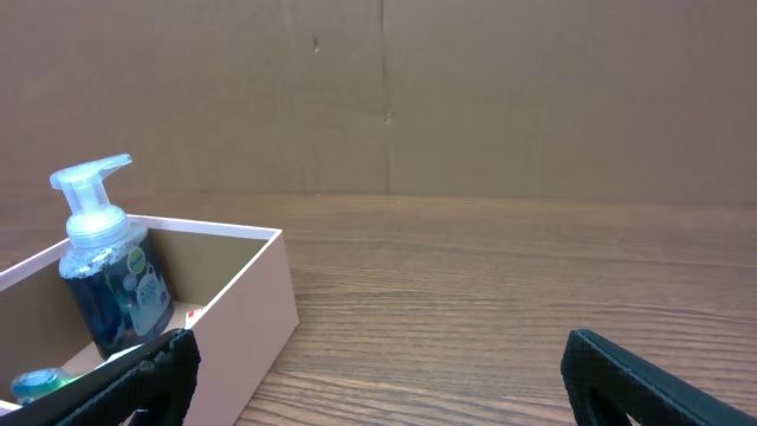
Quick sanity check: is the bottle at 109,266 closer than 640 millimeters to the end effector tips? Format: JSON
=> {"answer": true}
